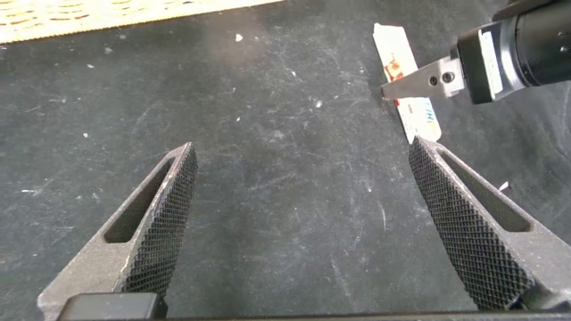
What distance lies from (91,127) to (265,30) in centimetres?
16.6

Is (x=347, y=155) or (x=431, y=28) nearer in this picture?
(x=347, y=155)

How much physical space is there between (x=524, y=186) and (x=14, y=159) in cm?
46.4

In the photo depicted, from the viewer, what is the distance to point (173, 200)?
0.319ft

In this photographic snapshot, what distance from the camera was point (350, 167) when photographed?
0.822 feet

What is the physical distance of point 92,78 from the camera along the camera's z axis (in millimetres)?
197

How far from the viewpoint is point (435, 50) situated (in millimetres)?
347

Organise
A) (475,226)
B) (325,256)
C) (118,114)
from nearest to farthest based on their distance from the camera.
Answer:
(475,226), (118,114), (325,256)

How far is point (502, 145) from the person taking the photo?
33.6 centimetres

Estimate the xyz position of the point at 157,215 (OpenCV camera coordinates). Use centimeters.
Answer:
(-3.6, 1.7, 8.5)

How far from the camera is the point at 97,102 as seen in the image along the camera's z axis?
194mm

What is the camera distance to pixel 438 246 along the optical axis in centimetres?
25.8

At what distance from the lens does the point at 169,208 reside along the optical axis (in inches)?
3.67

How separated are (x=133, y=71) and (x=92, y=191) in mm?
90

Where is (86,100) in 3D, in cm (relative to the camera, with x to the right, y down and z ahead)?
(-12.9, -4.0, 19.2)

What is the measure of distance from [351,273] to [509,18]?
0.25 meters

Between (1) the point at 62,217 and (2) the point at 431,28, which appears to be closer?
(1) the point at 62,217
